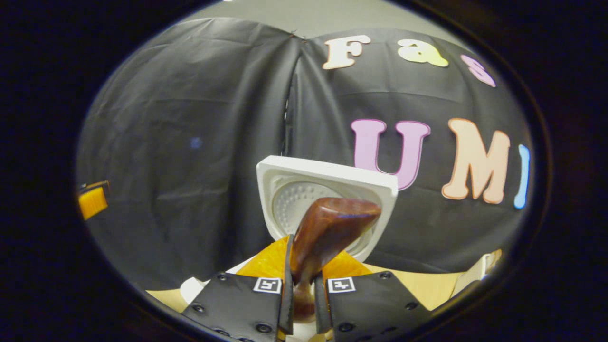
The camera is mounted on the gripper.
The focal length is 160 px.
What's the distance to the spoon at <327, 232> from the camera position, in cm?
5.8 centimeters.
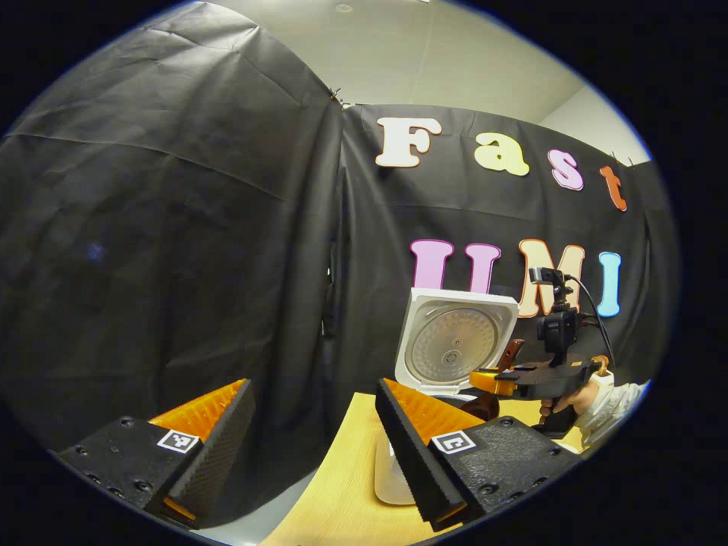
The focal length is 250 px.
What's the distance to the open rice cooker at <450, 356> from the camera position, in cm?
46.0 centimeters.
